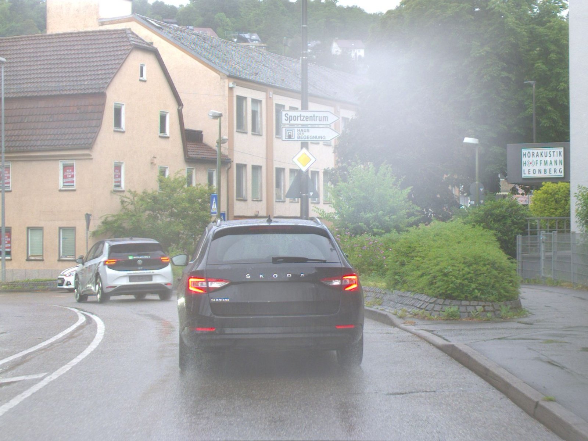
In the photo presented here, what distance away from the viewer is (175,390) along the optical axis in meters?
10.8

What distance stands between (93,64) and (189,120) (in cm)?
614

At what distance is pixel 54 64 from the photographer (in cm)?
6061

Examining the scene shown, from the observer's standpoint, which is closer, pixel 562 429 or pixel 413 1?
pixel 562 429

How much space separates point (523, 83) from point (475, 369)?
57.6m

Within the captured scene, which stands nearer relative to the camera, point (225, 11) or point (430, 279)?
point (430, 279)

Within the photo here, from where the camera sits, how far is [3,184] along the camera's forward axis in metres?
59.2

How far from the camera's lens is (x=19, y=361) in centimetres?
1343

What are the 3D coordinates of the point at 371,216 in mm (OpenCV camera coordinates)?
(1977, -111, 32087)

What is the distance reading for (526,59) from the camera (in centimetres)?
6483

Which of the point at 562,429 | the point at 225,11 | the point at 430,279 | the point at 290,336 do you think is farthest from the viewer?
the point at 225,11

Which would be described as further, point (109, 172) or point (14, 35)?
point (14, 35)

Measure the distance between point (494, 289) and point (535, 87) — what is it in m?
44.8

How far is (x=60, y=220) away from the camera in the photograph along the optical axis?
57.7 m

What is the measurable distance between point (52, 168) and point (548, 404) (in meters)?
50.5

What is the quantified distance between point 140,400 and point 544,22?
2223 inches

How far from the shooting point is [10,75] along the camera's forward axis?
61063 mm

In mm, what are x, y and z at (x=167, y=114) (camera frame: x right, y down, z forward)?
(-6189, -5148, 61365)

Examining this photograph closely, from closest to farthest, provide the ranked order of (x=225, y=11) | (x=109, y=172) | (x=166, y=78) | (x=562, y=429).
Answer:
(x=562, y=429), (x=225, y=11), (x=109, y=172), (x=166, y=78)

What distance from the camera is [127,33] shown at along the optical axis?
60.4m

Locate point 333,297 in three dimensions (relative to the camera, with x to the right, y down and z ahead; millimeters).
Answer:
(348, 667, 10988)

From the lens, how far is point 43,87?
2328 inches

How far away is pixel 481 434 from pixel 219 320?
3.14 m
